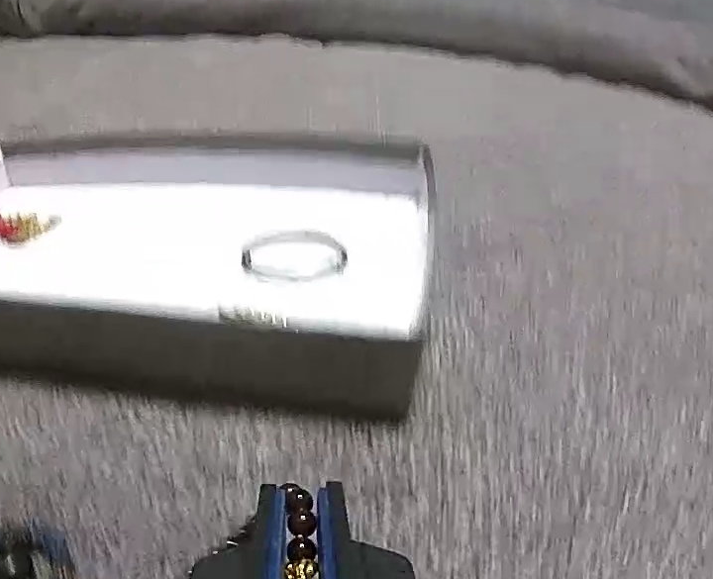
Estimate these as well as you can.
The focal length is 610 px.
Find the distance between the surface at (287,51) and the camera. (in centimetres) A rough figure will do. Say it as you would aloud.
seventy-seven centimetres
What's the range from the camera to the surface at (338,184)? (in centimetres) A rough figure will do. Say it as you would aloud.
thirty-five centimetres
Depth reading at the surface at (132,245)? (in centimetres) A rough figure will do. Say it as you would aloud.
thirty centimetres
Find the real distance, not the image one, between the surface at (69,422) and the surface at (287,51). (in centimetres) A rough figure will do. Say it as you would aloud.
sixty-nine centimetres
